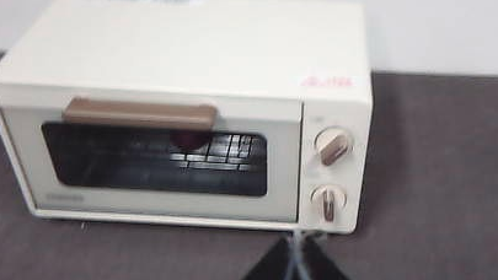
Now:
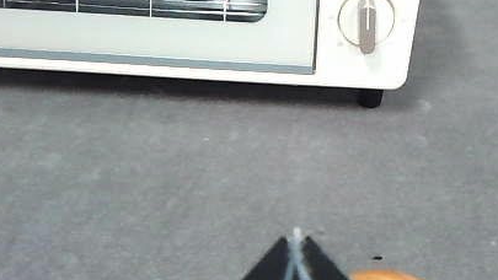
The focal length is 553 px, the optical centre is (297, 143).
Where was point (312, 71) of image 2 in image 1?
[296, 221]
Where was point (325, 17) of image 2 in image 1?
[303, 197]
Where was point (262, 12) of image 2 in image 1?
[263, 193]
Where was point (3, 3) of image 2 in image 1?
[98, 185]
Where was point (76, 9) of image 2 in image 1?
[146, 189]
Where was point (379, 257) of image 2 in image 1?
out of view
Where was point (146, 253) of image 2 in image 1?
out of view
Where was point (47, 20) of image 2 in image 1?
[127, 194]
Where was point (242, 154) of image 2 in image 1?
out of view
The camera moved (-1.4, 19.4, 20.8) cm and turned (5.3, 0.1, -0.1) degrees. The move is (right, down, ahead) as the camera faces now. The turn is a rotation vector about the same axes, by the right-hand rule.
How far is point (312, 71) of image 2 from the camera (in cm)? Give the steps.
Match in image 1: (296, 221)
Lens distortion: small
With the camera's turn undone = (296, 221) rotated by (-5.3, -0.1, 0.1) degrees = (295, 274)
Disparity in y = 274 − 71 = 203 px
Pixels from centre = 274 − 143 = 131 px
Depth = (focal length × move down − pixels from centre × move ahead) / disparity = (553 × 19.4 − 131 × 20.8) / 203 = (10728.2 − 2724.8) / 203 = 8003.4 / 203 = 39.4 cm
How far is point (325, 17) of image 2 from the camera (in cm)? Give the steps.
Match in image 1: (303, 197)
Lens distortion: small
With the camera's turn undone = (303, 197) rotated by (-5.3, -0.1, 0.1) degrees = (302, 249)
Disparity in y = 249 − 17 = 232 px
Pixels from centre = 249 − 143 = 106 px
Depth = (focal length × move down − pixels from centre × move ahead) / disparity = (553 × 19.4 − 106 × 20.8) / 232 = (10728.2 − 2204.8) / 232 = 8523.4 / 232 = 36.7 cm
